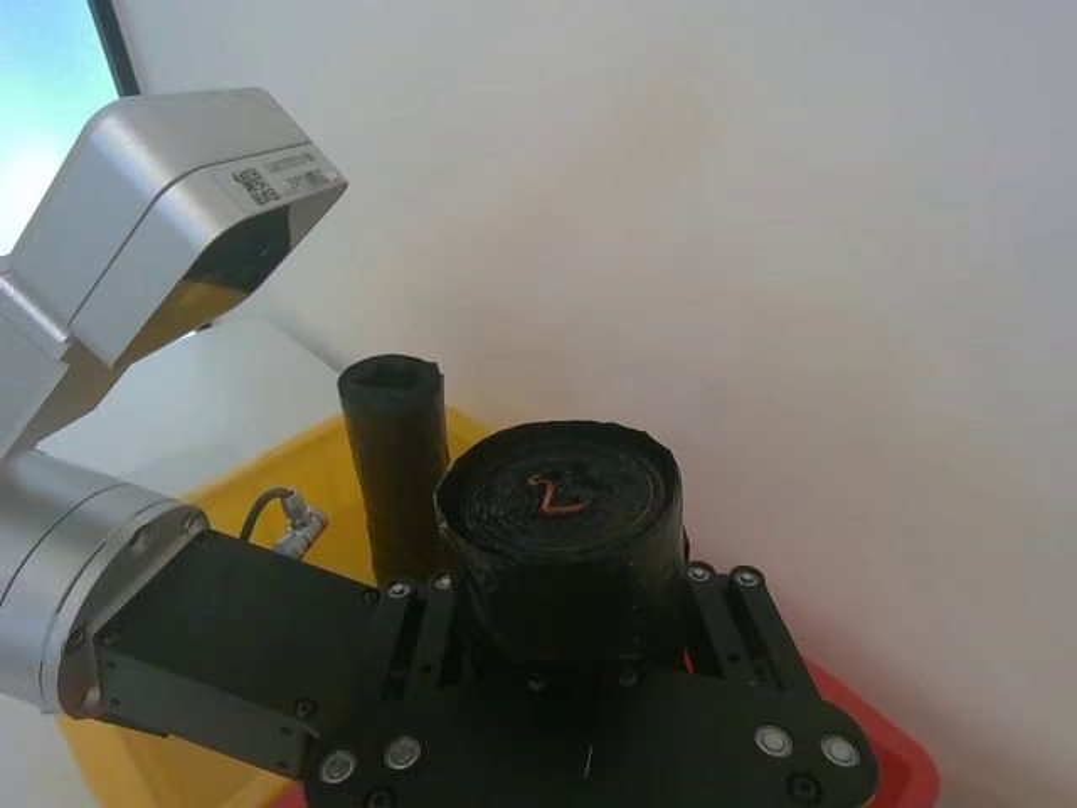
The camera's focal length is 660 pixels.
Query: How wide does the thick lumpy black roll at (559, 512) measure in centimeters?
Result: 4.4
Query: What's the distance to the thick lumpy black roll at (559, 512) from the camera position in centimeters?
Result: 12.7
